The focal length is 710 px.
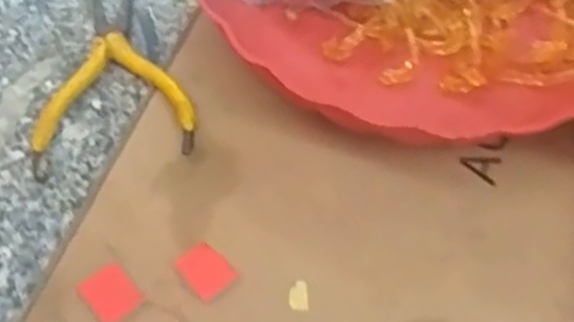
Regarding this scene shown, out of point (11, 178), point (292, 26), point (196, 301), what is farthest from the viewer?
point (292, 26)

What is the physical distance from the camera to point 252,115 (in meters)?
0.347

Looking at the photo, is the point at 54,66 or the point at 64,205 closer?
the point at 64,205

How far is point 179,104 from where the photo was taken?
1.099ft

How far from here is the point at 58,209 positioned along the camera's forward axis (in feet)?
1.067

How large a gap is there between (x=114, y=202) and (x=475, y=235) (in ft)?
0.537

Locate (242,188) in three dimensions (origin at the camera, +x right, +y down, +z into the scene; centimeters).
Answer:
(-2.0, 1.3, 32.6)

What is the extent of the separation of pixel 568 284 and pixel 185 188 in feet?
0.569

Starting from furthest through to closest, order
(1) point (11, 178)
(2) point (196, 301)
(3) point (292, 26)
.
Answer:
(3) point (292, 26)
(1) point (11, 178)
(2) point (196, 301)

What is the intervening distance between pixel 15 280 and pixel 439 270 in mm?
186

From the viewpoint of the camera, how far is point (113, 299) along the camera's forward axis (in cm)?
29.2

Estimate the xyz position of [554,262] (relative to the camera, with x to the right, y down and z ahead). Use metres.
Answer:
(0.118, 0.045, 0.319)

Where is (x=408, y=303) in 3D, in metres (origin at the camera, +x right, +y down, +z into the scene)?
(0.052, 0.061, 0.308)

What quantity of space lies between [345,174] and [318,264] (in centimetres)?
4.7

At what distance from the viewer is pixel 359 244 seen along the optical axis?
0.319 metres

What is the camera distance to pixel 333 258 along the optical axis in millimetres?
314

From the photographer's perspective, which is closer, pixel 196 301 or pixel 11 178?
pixel 196 301

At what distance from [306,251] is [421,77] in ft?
0.358

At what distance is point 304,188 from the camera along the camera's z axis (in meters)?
0.328

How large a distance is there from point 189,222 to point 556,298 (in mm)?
162

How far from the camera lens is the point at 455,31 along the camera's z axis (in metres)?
0.364

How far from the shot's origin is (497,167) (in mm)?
341
